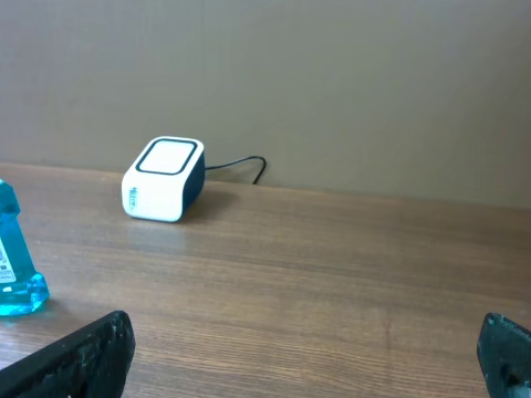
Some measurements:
To crop this photo so the white barcode scanner is cut out but the blue mouthwash bottle near (3,289) stays in, which side should be trimmed: left or right? Right
To line the white barcode scanner up vertically with the blue mouthwash bottle near (3,289) in the picture, must the white barcode scanner slide to the left? Yes
Suppose a cable pulls the white barcode scanner and the blue mouthwash bottle near (3,289) toward the lens at the same speed. Does the white barcode scanner arrive first? No
